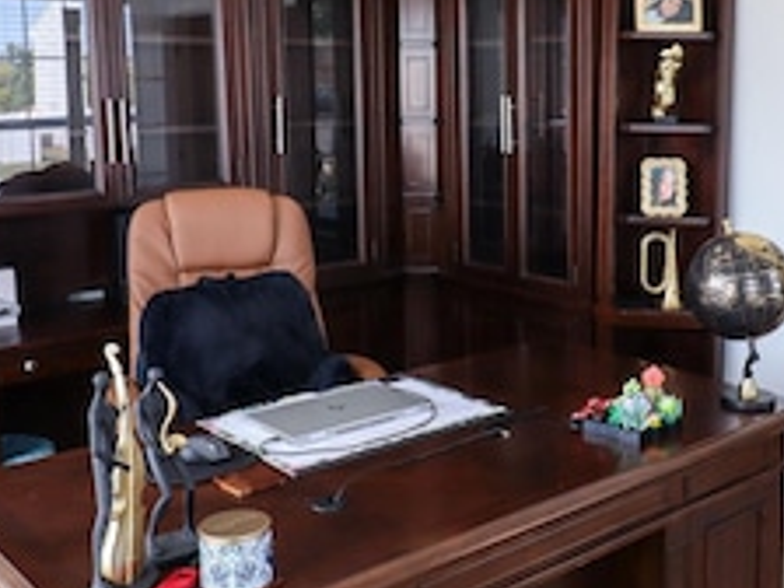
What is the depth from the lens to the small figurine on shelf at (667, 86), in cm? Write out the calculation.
Edges: (674, 42), (661, 120)
Real size across the view ≈ 26.7 cm
Size in the image = √((674 - 661)² + (120 - 42)²) = 79 px
Focal length ≈ 1070 px
Depth = focal length × real size / size in the image = 1070 × 26.7 / 79 = 361.6 cm
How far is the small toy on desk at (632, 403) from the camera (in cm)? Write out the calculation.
Edges: (576, 430), (672, 373)
Real size across the view ≈ 22.6 cm
Size in the image = √((672 - 576)² + (430 - 373)²) = 112 px
Depth = focal length × real size / size in the image = 1070 × 22.6 / 112 = 215.9 cm
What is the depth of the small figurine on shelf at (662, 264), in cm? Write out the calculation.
Edges: (659, 228), (665, 310)
Real size across the view ≈ 27.9 cm
Size in the image = √((665 - 659)² + (310 - 228)²) = 82 px
Depth = focal length × real size / size in the image = 1070 × 27.9 / 82 = 364.1 cm
